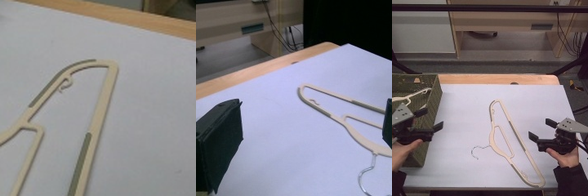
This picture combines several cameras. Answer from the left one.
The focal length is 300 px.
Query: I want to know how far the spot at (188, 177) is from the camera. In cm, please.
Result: 26.7 centimetres
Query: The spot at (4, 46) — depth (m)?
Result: 0.437 metres
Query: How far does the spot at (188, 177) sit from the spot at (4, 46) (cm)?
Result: 30.9 centimetres
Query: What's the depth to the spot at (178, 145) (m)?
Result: 0.294 metres
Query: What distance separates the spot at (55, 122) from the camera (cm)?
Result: 31.4 centimetres
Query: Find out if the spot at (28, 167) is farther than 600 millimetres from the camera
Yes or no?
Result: no
